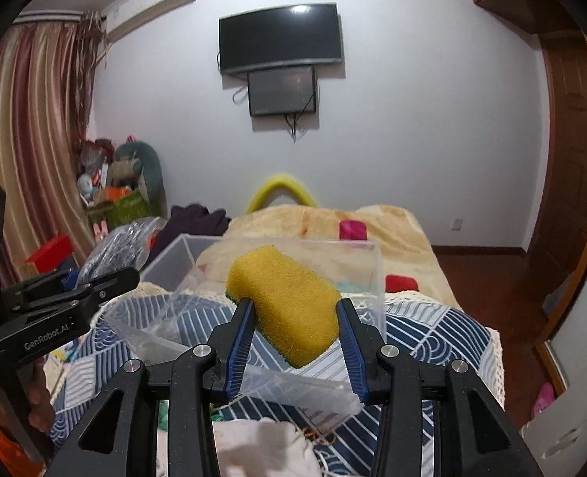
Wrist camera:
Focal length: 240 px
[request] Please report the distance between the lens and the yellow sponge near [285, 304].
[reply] 0.4 ft
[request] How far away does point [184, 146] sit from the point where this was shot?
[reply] 4.8 ft
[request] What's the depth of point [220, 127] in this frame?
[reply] 4.6 ft
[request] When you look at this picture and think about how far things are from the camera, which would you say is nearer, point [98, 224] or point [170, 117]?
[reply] Point [98, 224]
